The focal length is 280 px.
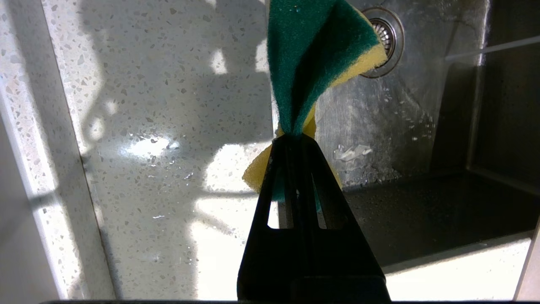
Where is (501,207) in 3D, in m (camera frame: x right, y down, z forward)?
(0.386, 0.081, 0.450)

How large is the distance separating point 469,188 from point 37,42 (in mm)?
643

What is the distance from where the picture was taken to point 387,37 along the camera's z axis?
0.483 m

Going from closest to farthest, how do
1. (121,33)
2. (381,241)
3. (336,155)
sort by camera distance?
(121,33), (381,241), (336,155)

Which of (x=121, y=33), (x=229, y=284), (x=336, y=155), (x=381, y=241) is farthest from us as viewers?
(x=336, y=155)

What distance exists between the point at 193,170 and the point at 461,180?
0.555m

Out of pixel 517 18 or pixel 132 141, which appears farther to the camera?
pixel 517 18

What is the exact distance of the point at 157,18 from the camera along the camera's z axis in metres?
0.201

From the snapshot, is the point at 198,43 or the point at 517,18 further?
the point at 517,18

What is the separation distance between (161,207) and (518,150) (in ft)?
1.989

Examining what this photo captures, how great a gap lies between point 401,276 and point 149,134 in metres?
0.323

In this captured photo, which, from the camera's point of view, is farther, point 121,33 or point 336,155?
point 336,155

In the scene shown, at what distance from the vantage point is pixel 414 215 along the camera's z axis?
442 millimetres

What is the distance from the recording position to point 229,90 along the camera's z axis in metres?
0.225

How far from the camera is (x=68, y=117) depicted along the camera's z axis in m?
0.200

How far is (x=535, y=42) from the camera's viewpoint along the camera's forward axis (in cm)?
44.5

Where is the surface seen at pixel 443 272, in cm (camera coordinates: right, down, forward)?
(22.3, 14.6, 34.7)

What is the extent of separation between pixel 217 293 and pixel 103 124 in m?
0.185

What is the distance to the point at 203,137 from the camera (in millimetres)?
229

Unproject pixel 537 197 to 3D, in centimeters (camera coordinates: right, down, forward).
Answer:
(46.4, 6.7, 46.9)

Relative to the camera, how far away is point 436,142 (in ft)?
1.830

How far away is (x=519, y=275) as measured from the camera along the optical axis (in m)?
0.392

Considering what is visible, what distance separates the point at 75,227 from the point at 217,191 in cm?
10.5
